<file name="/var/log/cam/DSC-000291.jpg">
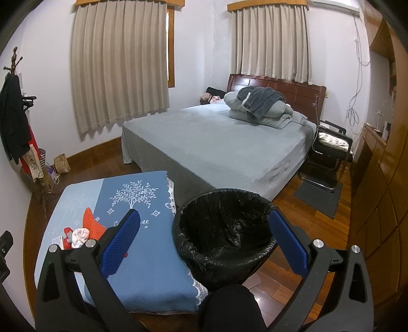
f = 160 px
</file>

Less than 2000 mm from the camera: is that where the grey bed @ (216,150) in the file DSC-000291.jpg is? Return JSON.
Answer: {"value": true}
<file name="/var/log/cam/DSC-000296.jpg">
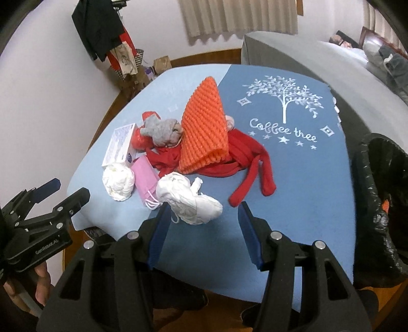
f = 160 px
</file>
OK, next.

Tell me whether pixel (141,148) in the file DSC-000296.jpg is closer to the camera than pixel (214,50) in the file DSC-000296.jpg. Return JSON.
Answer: {"value": true}
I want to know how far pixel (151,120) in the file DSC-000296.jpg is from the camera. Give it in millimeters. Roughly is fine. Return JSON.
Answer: {"value_mm": 241}
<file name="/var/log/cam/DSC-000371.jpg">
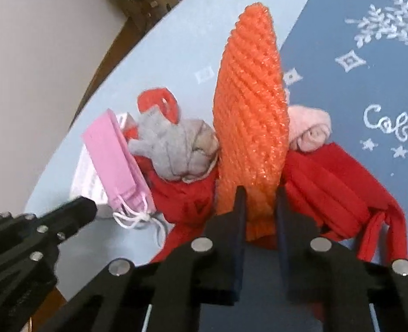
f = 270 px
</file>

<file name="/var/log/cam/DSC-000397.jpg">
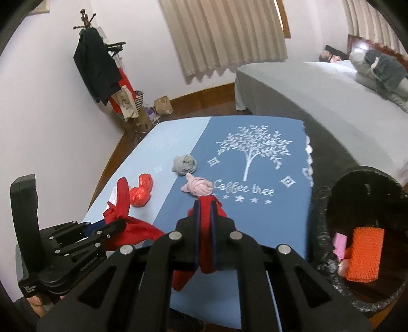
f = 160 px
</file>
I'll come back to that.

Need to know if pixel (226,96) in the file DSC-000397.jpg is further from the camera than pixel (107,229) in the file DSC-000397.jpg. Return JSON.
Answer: {"value": true}
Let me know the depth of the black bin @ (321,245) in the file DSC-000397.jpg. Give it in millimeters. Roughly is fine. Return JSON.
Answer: {"value_mm": 167}
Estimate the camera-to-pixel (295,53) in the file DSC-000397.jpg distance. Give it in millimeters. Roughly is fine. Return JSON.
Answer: {"value_mm": 1662}
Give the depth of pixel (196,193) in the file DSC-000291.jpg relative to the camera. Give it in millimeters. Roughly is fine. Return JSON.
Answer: {"value_mm": 906}
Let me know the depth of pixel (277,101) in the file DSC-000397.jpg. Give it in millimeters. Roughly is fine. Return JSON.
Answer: {"value_mm": 865}
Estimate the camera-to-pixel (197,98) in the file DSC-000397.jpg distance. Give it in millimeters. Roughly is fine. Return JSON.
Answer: {"value_mm": 2136}
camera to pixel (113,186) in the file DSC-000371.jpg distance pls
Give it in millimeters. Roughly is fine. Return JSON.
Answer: {"value_mm": 209}
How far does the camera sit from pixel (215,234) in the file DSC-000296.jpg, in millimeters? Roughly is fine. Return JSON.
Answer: {"value_mm": 181}
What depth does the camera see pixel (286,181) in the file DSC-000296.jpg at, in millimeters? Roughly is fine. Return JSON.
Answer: {"value_mm": 201}
